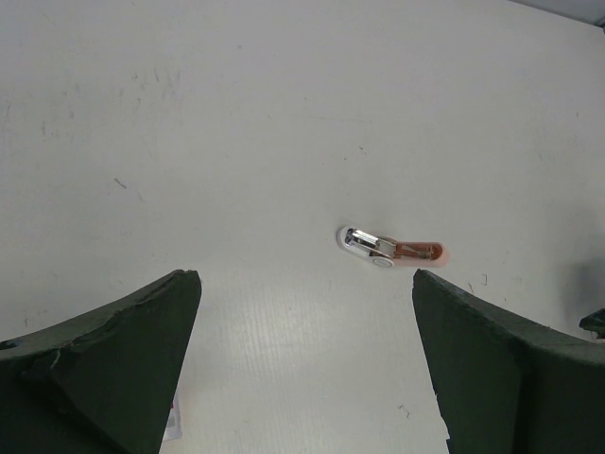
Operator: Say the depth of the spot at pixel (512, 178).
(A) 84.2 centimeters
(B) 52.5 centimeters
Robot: (B) 52.5 centimeters
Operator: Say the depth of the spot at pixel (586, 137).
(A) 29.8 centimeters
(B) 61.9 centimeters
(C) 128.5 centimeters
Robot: (B) 61.9 centimeters
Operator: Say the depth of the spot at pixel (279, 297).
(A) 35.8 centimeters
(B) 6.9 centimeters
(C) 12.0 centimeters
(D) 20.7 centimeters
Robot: (A) 35.8 centimeters
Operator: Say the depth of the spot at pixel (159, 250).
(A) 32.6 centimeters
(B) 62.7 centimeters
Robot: (A) 32.6 centimeters
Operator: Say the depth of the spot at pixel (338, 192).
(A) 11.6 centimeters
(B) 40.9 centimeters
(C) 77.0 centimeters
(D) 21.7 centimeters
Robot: (B) 40.9 centimeters
